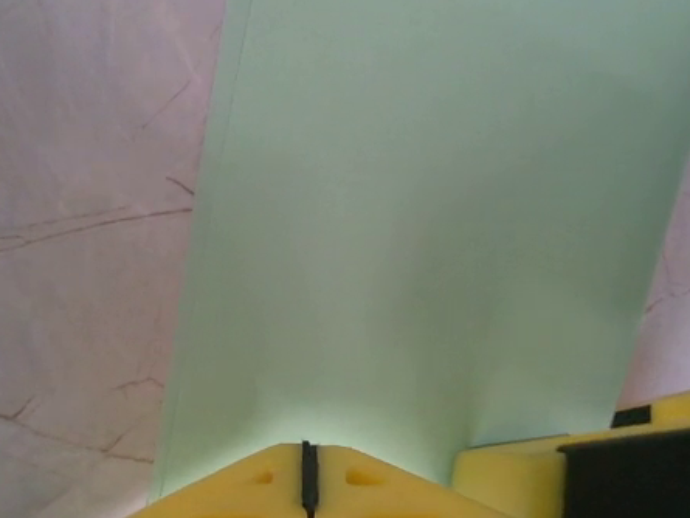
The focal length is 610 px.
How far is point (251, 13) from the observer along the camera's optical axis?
84 millimetres

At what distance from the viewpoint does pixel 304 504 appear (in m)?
0.07

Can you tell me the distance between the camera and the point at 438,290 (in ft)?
0.39

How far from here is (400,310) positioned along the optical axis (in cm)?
11.4

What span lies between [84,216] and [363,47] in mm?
49

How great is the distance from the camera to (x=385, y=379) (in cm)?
11.5

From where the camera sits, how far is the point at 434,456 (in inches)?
5.05

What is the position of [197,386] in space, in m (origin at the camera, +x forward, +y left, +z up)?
(0.094, 0.023, -0.020)

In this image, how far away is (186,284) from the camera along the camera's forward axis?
3.50 inches

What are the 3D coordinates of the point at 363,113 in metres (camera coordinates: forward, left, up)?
(0.099, -0.003, 0.023)

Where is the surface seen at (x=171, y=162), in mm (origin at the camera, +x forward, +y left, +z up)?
(83, 24, 13)

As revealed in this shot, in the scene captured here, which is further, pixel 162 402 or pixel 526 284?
pixel 526 284

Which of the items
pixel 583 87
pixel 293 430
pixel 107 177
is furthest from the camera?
pixel 583 87

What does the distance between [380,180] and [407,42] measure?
23 millimetres

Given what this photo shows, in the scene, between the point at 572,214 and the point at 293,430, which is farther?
the point at 572,214

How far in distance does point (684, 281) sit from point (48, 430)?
162 mm

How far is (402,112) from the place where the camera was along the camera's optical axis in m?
0.10

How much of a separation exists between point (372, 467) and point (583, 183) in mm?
84

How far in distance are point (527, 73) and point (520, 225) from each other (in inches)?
1.18

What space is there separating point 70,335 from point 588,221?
0.11 metres

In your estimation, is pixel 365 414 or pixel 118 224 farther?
pixel 365 414

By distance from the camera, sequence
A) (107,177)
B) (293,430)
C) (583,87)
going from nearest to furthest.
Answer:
(107,177) < (293,430) < (583,87)

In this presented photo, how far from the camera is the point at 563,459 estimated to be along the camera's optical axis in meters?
0.09
